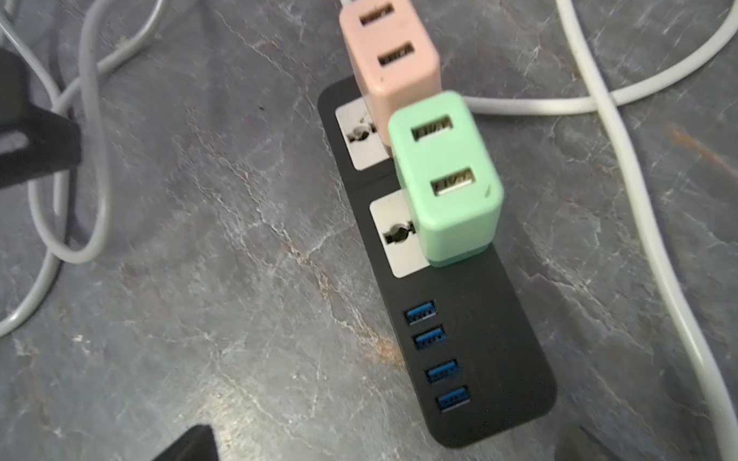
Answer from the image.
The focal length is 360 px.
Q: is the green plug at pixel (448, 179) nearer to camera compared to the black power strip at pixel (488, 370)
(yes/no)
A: Yes
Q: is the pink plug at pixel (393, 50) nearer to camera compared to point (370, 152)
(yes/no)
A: Yes
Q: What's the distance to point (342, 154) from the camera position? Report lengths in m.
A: ~0.172 m
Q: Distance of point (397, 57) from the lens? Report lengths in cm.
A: ~12.7 cm
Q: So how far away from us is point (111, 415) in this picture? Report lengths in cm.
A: ~19.0 cm
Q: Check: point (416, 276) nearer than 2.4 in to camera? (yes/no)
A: No
